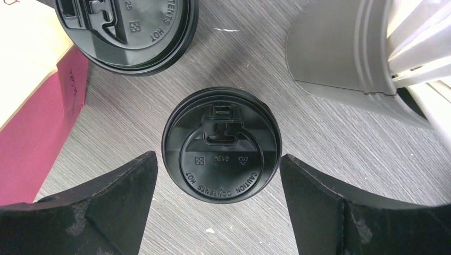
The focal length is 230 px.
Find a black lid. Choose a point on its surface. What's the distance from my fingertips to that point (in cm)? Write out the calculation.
Where the fingertips would meet: pixel (218, 158), depth ~ 14.9 cm
Black lid: pixel (221, 143), depth ~ 15.8 cm
Ahead = object depth - fingertip depth = 15.8 - 14.9 = 0.9 cm
Right of the fingertips ~ 0.2 cm
Down from the fingertips ~ -0.9 cm
Total distance = sqrt(ahead**2 + right**2 + down**2) = sqrt(0.9**2 + 0.2**2 + (-0.9)**2) = 1.3 cm
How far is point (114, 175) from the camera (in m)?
0.102
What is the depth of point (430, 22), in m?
0.072
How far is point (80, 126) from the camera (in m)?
0.265
